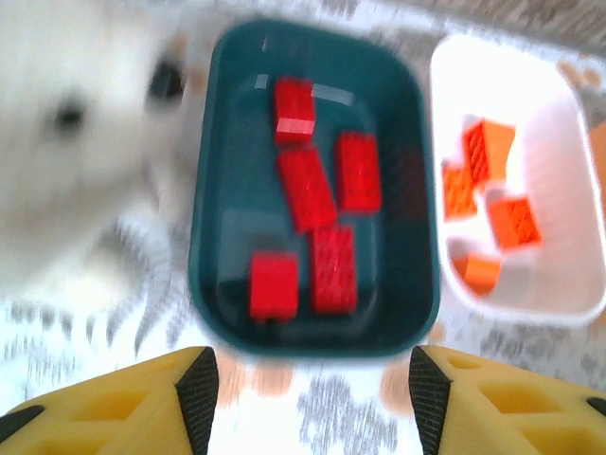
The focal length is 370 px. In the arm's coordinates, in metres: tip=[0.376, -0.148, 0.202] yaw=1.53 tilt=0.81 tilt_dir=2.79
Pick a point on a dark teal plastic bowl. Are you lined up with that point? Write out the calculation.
Dark teal plastic bowl: pixel (225, 256)
Spot straight below the gripper: (246, 354)
Error right in the image ≈ -0.010 m
Error up in the image ≈ 0.070 m
Image right, in the arm's axes = (cos(yaw), sin(yaw)) = (cos(1.53), sin(1.53)) = (0.041, 0.999)
Image up, in the arm's axes = (-sin(yaw), cos(yaw)) = (-0.999, 0.041)
Move = error right * image right + error up * image up = -0.010 * (0.041, 0.999) + 0.070 * (-0.999, 0.041) = (-0.070, -0.007) m
Target = tip + move = (0.376, -0.148) + (-0.070, -0.007) = (0.306, -0.155) m
Length of the move = sqrt((-0.070)^2 + (-0.007)^2) = 0.070 m
Lined up (within 0.02 m)? 0.070 >= 0.02, so no
